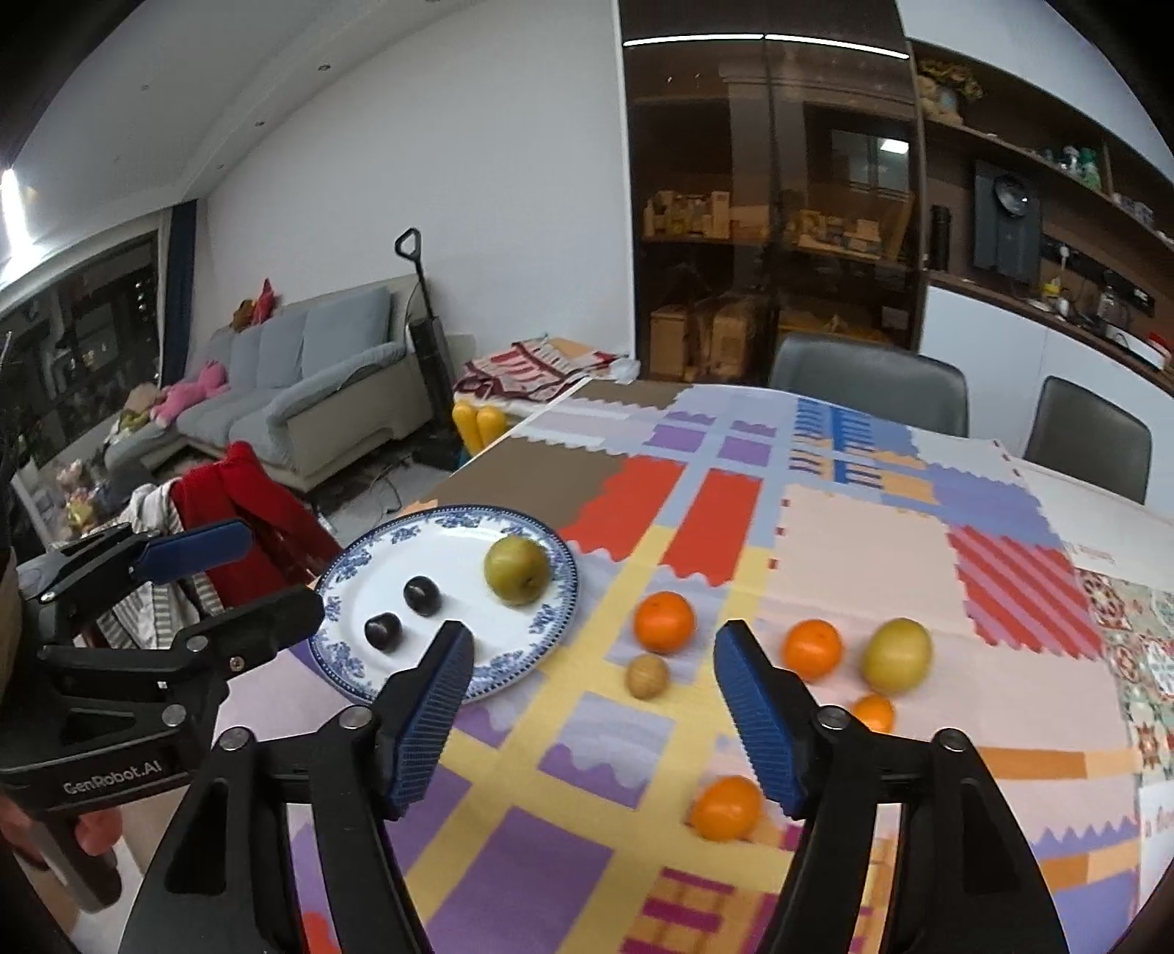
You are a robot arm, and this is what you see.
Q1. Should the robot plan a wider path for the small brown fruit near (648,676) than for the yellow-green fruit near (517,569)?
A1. No

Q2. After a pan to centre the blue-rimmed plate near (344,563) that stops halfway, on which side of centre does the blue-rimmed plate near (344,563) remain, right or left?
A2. Left

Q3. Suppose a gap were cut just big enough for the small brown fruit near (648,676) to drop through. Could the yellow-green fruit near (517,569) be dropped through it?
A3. No

